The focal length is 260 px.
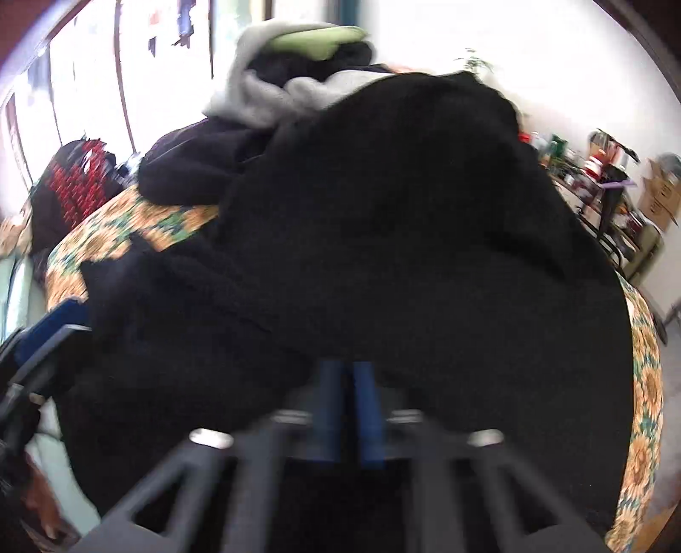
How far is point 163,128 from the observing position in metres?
1.47

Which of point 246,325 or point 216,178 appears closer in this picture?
point 246,325

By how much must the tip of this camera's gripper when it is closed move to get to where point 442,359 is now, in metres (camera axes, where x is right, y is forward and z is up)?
(0.055, 0.009, 0.001)

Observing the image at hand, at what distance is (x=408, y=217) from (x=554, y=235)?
0.16m

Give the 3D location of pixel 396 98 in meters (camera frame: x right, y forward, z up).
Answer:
(0.047, 0.177, 0.173)

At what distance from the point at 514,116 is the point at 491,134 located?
80 millimetres

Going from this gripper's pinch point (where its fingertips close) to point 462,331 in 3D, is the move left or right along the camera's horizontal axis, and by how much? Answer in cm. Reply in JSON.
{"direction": "right", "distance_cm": 7.3}

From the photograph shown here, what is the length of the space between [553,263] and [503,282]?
84mm

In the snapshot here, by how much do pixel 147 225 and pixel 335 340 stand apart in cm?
22.3

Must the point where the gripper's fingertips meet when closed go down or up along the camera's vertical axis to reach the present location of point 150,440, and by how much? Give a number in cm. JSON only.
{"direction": "down", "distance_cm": 3.7}

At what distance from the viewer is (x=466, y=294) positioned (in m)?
0.17

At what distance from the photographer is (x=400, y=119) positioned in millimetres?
180

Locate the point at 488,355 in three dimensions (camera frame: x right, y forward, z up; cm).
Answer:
(8.9, 13.9, -3.6)

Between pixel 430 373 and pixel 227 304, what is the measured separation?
0.12 m

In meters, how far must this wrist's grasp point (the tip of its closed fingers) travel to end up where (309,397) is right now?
0.04

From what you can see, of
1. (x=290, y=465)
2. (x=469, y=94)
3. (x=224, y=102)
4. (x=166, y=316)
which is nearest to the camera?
(x=290, y=465)

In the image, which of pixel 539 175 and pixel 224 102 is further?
pixel 224 102

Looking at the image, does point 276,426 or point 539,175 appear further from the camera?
point 539,175

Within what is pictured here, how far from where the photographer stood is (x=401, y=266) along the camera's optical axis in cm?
18.0

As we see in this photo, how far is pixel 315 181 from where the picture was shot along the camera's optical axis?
193 millimetres

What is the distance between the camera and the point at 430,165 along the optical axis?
7.51 inches

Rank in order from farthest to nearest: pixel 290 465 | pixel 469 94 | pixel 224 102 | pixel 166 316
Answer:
pixel 224 102 → pixel 469 94 → pixel 166 316 → pixel 290 465

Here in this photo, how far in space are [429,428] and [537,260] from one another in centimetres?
21.6

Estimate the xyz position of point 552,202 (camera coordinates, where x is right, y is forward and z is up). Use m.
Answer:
(0.219, 0.195, 0.099)

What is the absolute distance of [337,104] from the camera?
0.597 feet

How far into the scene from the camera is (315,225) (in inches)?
7.52

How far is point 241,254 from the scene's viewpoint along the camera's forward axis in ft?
0.56
